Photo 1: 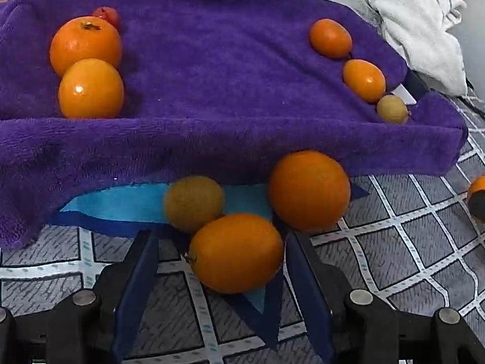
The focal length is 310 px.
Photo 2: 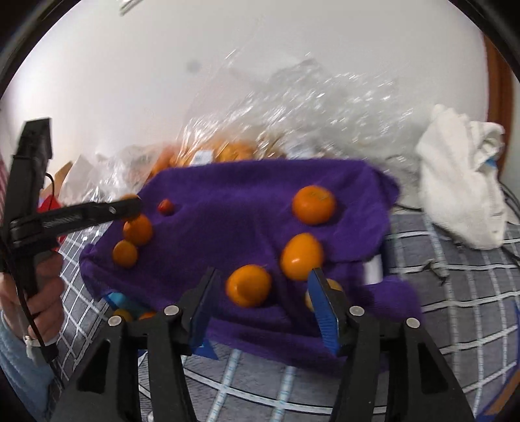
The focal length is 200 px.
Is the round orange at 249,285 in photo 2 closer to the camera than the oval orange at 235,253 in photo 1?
No.

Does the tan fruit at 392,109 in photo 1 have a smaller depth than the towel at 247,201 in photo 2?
Yes.

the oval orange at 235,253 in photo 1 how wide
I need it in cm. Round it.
3 cm.

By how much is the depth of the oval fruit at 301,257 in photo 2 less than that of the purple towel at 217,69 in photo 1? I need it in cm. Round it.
6 cm.

